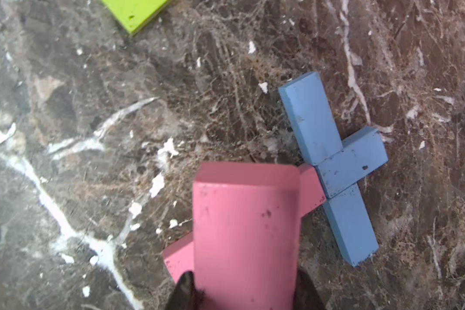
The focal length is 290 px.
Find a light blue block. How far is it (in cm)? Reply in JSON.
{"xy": [349, 220], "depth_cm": 23.1}
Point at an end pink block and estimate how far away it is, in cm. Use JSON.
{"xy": [179, 254], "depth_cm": 19.1}
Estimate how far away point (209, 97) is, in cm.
20.3
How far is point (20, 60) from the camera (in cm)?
16.8
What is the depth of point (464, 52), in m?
0.27
